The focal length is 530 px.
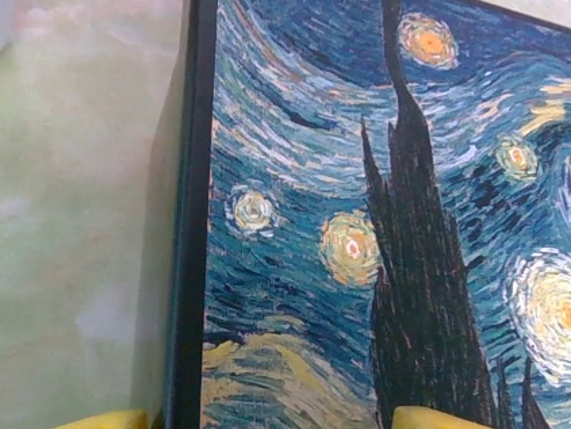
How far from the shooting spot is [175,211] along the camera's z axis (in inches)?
3.78

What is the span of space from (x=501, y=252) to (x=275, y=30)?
0.068m

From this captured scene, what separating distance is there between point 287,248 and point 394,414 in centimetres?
3.6

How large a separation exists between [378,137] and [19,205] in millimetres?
117

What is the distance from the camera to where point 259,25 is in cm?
11.7

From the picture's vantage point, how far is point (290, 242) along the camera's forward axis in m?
0.098

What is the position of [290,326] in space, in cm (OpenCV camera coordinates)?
(0.1, 1.9, 9.1)

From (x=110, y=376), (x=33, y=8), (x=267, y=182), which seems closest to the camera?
(x=267, y=182)

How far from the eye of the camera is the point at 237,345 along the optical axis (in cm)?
8.6

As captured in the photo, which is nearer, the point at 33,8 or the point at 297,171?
the point at 297,171

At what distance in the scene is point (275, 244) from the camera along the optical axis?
0.317ft

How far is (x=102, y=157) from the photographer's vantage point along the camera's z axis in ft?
0.599

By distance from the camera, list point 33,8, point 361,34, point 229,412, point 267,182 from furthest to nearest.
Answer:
point 33,8
point 361,34
point 267,182
point 229,412

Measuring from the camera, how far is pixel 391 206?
0.110 m

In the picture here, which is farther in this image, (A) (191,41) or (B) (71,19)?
(B) (71,19)

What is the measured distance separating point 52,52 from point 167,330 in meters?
0.146

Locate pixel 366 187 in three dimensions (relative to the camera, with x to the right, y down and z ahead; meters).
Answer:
(0.016, -0.005, 0.110)

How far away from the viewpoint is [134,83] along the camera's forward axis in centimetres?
19.9

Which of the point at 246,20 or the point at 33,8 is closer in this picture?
the point at 246,20

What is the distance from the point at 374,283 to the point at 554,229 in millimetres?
50

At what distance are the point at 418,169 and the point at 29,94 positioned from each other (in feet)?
0.454

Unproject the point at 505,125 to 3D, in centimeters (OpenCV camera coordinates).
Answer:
(5.3, -2.1, 13.1)

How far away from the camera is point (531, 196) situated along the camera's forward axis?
12.4 cm
